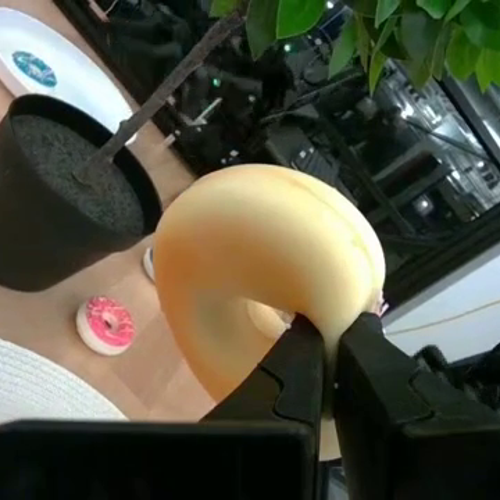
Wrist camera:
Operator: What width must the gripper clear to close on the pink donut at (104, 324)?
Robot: 0.047 meters
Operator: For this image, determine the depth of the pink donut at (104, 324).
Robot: 0.353 meters
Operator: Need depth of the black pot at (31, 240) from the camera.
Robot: 0.289 meters
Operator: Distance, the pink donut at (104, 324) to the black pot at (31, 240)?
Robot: 0.093 meters
